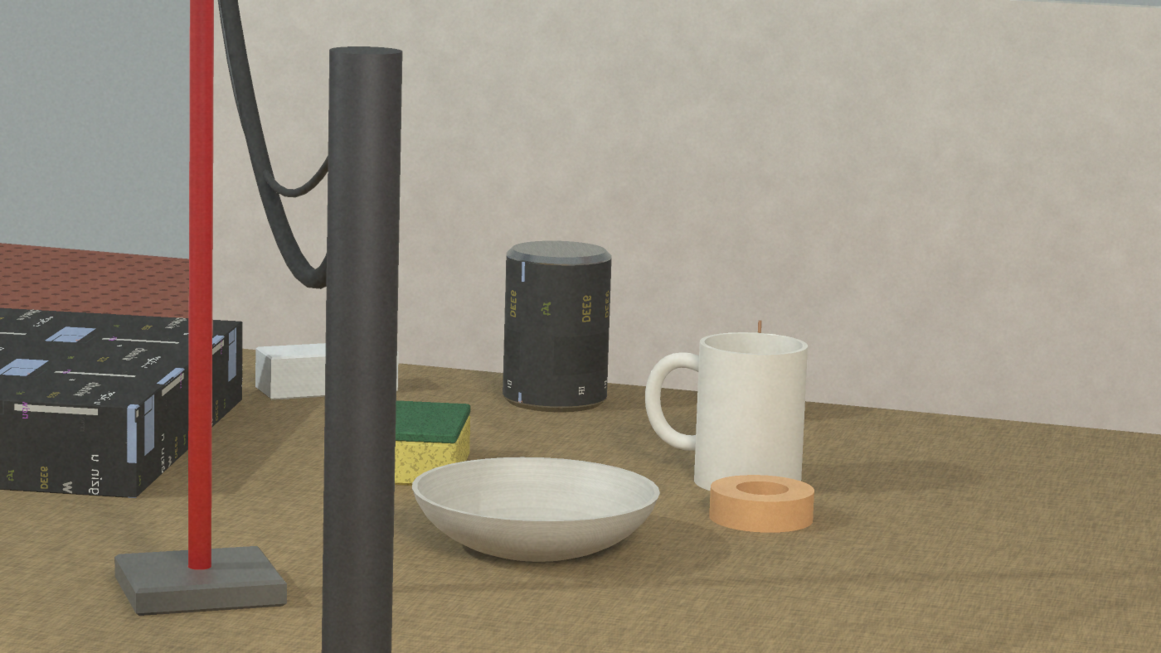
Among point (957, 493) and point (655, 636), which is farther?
point (957, 493)

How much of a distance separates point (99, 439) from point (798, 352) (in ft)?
1.420

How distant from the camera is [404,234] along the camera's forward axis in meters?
2.455

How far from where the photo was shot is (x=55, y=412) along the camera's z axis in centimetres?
170.4

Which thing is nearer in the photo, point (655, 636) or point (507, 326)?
point (655, 636)

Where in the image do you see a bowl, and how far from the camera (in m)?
[535,500], 1.683 m

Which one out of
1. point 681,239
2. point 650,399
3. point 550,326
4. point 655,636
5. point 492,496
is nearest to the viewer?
point 655,636

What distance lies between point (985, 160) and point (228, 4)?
1.045 m

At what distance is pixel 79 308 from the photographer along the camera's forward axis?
6268mm

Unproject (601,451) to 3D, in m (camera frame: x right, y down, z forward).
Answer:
(0.014, 0.082, 1.860)

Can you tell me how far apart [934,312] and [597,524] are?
829 mm

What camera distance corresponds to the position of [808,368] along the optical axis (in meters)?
2.376

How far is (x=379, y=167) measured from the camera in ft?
3.707

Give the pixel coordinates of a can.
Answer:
(556,326)

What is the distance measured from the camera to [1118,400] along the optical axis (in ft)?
7.571

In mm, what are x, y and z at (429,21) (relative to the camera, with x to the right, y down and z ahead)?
(-130, -262, 2412)

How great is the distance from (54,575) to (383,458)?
451 mm

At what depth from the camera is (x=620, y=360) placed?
7.943ft

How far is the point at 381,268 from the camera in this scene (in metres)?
1.139
